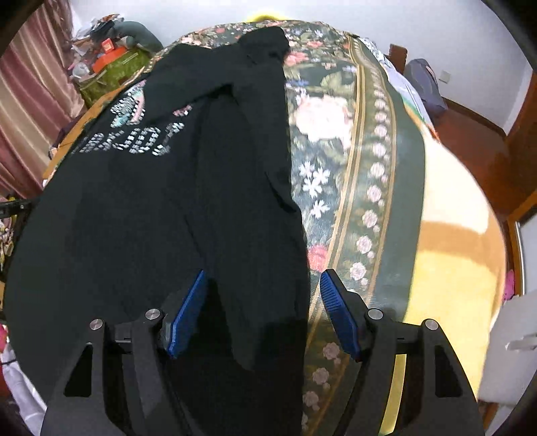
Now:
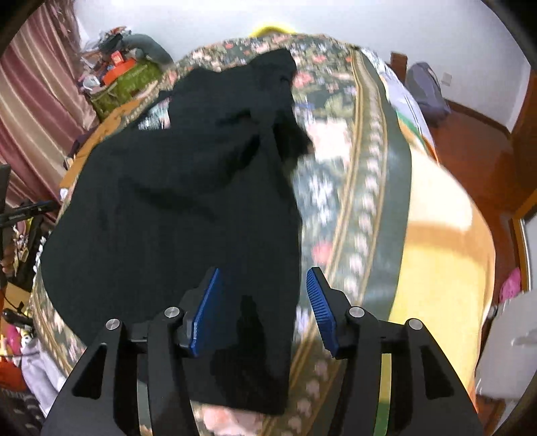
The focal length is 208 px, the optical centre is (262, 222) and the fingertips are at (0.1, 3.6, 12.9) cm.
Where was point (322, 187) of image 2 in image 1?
[316, 173]
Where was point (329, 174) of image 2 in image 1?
[325, 157]
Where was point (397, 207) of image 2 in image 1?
[408, 200]
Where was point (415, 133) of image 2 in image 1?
[422, 120]
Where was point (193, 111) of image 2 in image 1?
[170, 88]
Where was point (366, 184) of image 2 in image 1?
[371, 171]
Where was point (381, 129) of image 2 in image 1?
[387, 108]
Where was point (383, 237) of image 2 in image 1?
[393, 234]
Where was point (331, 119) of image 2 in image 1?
[328, 95]
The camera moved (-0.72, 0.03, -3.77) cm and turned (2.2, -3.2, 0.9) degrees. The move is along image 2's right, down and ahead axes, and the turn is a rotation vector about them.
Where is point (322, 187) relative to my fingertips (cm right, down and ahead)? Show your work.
In image 1: (316, 173)
Lens distortion: small
Corrected for the turn = (316, 173) rotated by (-2.2, 3.2, -0.9) degrees = (327, 180)
Disparity in y = 180 - 187 = -7 px, too small to triangulate
Estimated depth ≈ 17.9 cm
Right of the camera ≈ 5.3 cm
Down from the camera ≈ -3.1 cm
Offset = (right, down, depth) - fingertips = (5.3, -3.1, 17.9) - (0.1, 3.6, 12.9) = (5.2, -6.7, 5.0) cm
If I closed now, would that point be between the fingertips? no
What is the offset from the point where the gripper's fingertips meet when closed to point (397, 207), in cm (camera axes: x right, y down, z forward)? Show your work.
In image 1: (408, 200)
Lens distortion: too large to triangulate
Estimated depth ≈ 15.1 cm
Right of the camera ≈ 11.5 cm
Down from the camera ≈ -1.3 cm
Offset = (right, down, depth) - fingertips = (11.5, -1.3, 15.1) - (0.1, 3.6, 12.9) = (11.4, -4.9, 2.2) cm
If I closed now, would that point be between the fingertips? no
